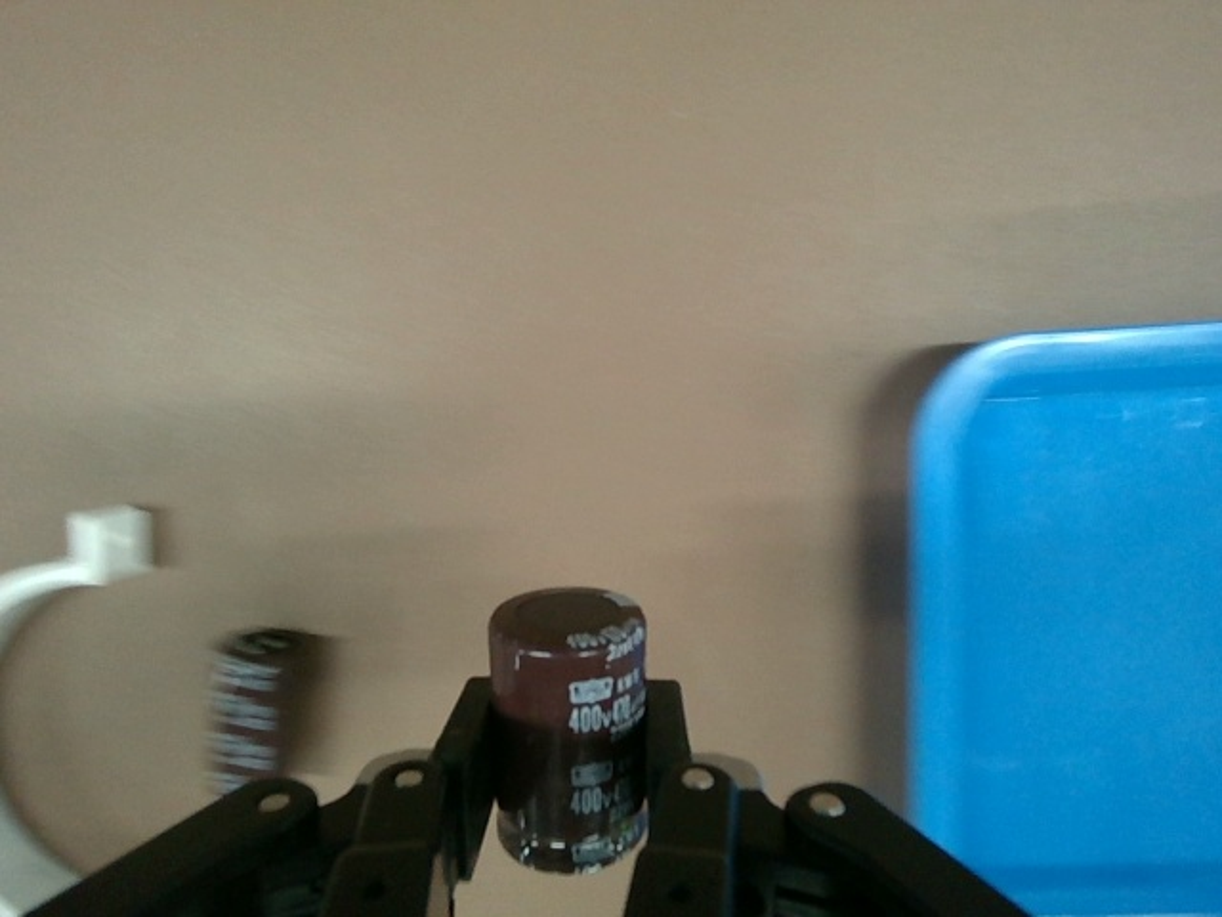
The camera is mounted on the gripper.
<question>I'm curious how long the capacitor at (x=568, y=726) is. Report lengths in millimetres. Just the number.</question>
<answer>52</answer>
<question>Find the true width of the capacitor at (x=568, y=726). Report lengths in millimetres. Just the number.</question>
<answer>27</answer>
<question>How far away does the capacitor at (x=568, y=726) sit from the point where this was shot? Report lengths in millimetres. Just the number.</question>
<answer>130</answer>
